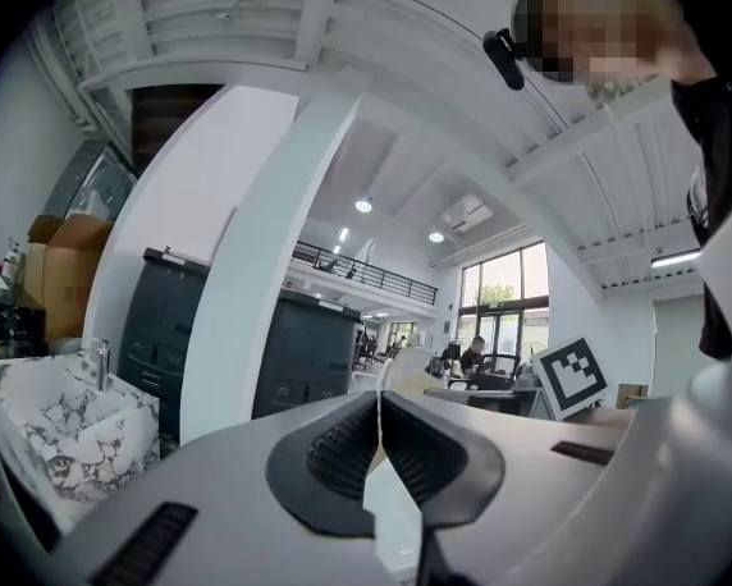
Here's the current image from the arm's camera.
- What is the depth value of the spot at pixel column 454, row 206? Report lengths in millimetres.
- Close to 5290 mm.
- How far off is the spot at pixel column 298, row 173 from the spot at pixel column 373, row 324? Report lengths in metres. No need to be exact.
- Looks like 7.05 m.
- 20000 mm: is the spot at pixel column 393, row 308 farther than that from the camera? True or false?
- false
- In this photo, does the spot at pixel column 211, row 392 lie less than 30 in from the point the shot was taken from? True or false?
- true
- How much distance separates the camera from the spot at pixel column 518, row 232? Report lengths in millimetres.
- I'd say 4491 mm.
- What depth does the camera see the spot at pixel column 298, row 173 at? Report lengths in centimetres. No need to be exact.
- Somewhere near 68 cm.
